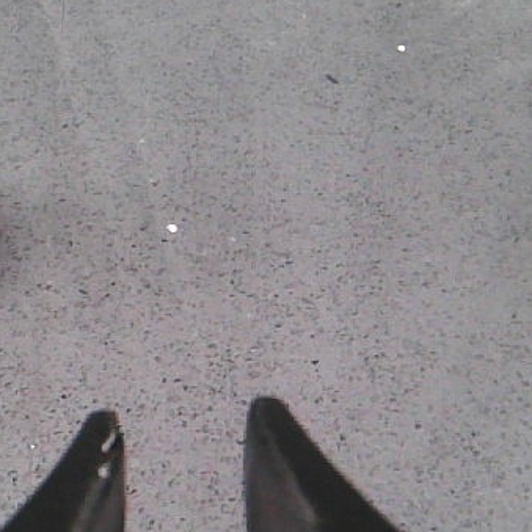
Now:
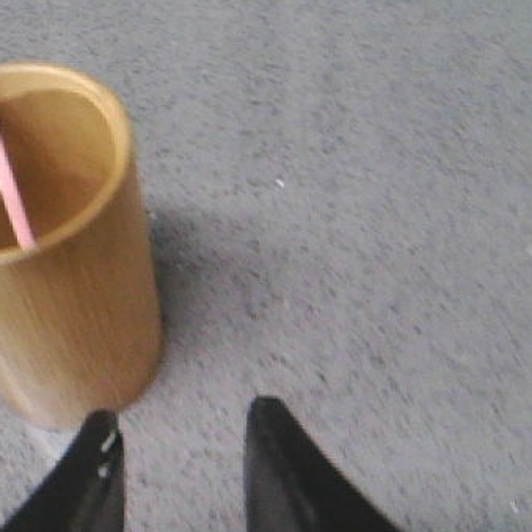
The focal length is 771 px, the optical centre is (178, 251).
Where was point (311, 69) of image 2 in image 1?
[60, 68]
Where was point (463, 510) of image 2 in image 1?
[211, 365]
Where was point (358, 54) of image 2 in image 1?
[100, 50]
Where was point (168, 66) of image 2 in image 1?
out of view
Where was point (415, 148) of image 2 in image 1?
[153, 110]
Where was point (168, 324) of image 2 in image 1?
out of view
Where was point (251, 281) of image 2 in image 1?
[16, 233]
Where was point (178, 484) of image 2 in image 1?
out of view
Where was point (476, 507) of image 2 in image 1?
[222, 361]
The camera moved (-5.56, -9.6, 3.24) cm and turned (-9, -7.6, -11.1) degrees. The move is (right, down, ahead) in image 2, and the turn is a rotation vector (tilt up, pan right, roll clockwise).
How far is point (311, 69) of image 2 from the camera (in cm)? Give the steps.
Same point in image 1: (60, 68)
Lens distortion: small
Corrected for the turn = (60, 68) rotated by (9, 7.6, 11.1) degrees = (210, -74)
Parallax in y = -74 − 69 = -143 px
Pixels from centre = -74 − 251 = -325 px
Depth = (focal length × move down − pixels from centre × move ahead) / parallax = (771 × (-9.6) − (-325) × 3.24) / (-143) = (-7401.6 − (-1053)) / (-143) = -6348.6 / (-143) = 44.4 cm
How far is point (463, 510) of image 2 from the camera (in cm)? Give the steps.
Same point in image 1: (211, 365)
Lens distortion: small
Corrected for the turn = (211, 365) rotated by (9, 7.6, 11.1) degrees = (302, 258)
Parallax in y = 258 − 510 = -252 px
Pixels from centre = 258 − 251 = 7 px
Depth = (focal length × move down − pixels from centre × move ahead) / parallax = (771 × (-9.6) − 7 × 3.24) / (-252) = (-7401.6 − 22.68) / (-252) = -7424.28 / (-252) = 29.5 cm
